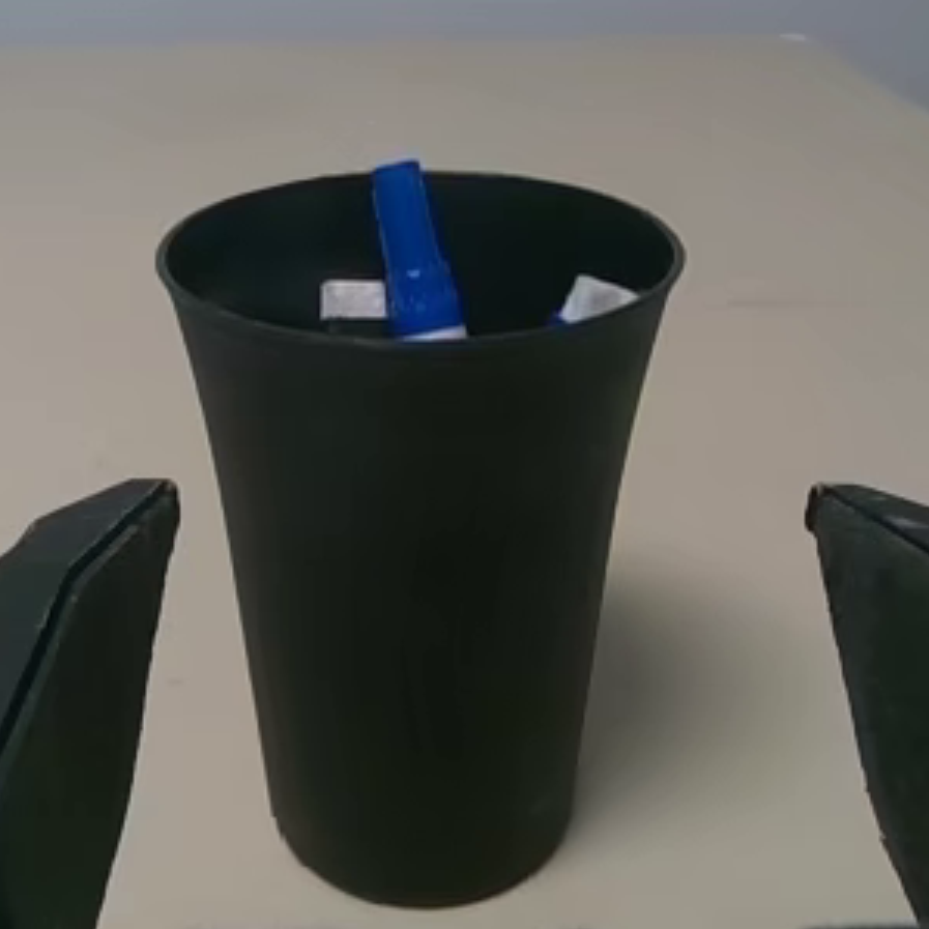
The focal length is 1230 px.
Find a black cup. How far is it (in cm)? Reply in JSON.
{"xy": [414, 579], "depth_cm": 18.2}
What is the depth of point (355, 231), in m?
0.23
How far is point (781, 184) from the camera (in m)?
0.62
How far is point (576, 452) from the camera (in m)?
0.18
